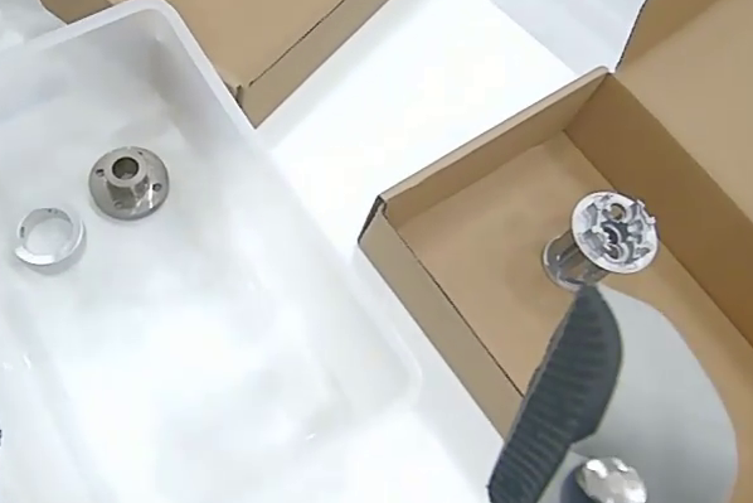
Estimate the flanged metal hub's real width, not how big it looks in the image. Answer in mm. Number only.
Answer: 55
Where along the depth axis is the flanged metal hub, counting from the camera, in mm? Number only.
Answer: 412
